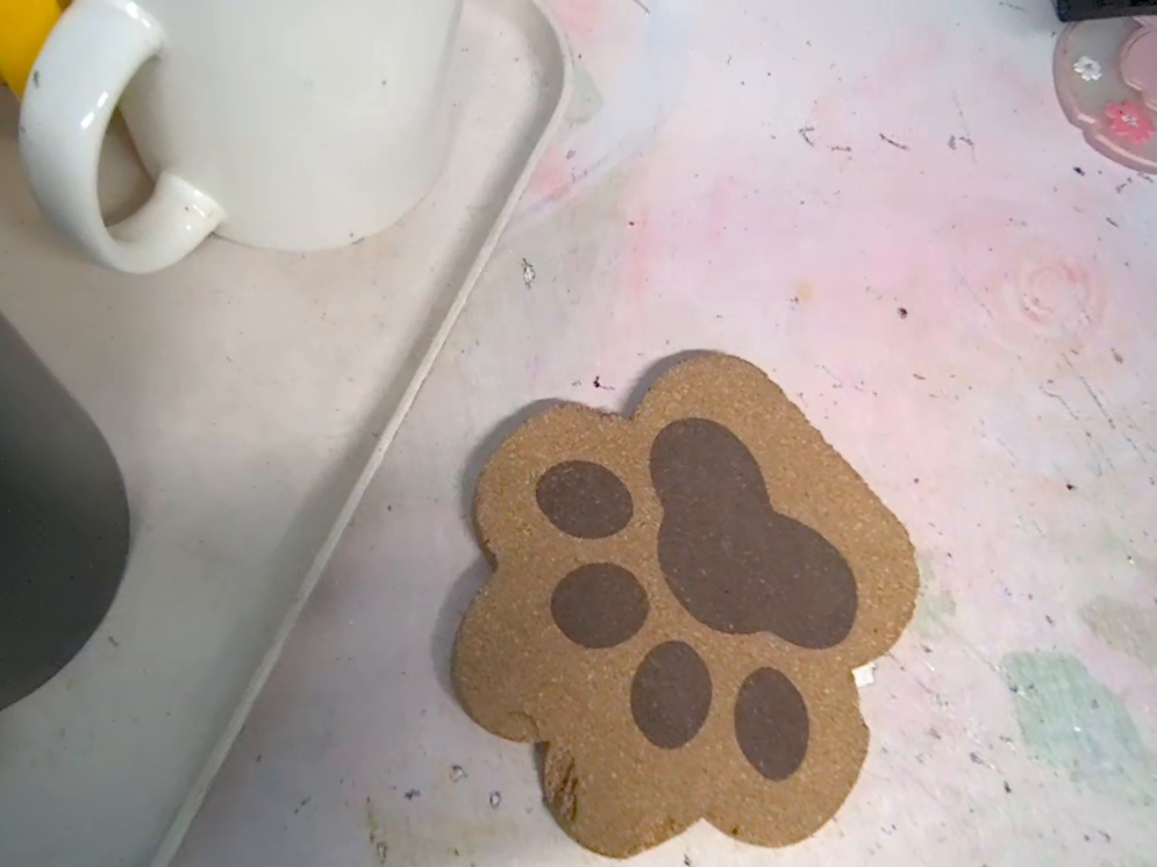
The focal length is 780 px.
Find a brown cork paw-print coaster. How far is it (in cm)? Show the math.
Position in the image: (702, 581)
Endpoints: (516, 432), (844, 801)
Size in pixels = √((844 − 516)² + (801 − 432)²) = 494 px
True size ≈ 11.9 cm
Depth = focal length × true size ÷ size in pixels = 780 × 11.9 ÷ 494 = 18.8 cm
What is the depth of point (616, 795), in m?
0.187
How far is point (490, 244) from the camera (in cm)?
20.9
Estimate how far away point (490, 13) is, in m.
0.239
